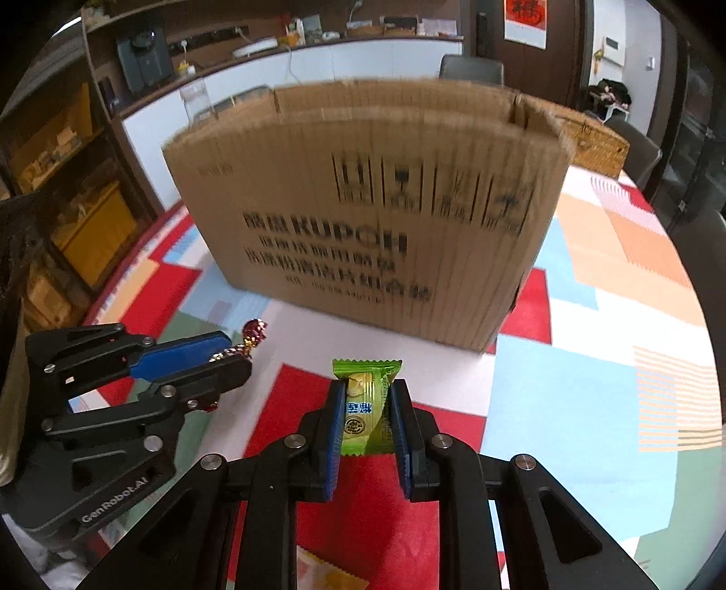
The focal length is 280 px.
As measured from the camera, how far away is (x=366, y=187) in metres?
0.11

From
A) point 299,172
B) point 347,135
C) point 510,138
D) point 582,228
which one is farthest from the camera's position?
point 582,228

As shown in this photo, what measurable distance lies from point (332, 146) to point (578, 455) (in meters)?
0.23

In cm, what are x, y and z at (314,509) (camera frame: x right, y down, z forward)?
(-3.3, 12.2, 14.0)

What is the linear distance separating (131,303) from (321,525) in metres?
0.32

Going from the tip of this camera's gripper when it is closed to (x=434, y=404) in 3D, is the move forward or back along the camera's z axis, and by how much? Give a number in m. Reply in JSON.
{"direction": "forward", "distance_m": 0.044}

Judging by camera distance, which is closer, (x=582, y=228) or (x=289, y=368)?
(x=289, y=368)

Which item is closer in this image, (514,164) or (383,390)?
(514,164)

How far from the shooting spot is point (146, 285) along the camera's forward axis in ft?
0.89

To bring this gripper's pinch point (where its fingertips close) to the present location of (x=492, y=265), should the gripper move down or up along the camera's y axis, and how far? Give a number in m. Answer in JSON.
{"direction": "up", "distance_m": 0.058}

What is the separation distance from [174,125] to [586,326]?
1210 mm

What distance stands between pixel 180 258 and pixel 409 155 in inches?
12.57

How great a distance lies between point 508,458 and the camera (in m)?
0.14

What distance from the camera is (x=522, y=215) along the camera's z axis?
9.1 centimetres

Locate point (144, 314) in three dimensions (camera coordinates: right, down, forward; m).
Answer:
(-0.253, 0.002, 0.244)

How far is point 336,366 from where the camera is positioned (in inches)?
4.64

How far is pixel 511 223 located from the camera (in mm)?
96

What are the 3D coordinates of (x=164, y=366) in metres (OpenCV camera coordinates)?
(-0.099, 0.026, 0.110)

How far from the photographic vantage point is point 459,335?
0.17 m

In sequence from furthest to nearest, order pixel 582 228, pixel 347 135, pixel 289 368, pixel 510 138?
pixel 582 228, pixel 289 368, pixel 347 135, pixel 510 138

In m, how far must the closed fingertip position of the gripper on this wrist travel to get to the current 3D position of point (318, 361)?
0.08

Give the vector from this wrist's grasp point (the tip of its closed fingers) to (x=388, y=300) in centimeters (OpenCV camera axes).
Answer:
(1.2, -4.4, 4.1)

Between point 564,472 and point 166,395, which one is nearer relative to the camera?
point 166,395

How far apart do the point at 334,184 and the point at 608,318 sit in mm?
261

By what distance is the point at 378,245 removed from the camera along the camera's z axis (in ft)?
0.44

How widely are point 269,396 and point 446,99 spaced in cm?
26.4

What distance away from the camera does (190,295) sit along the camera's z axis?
251 millimetres
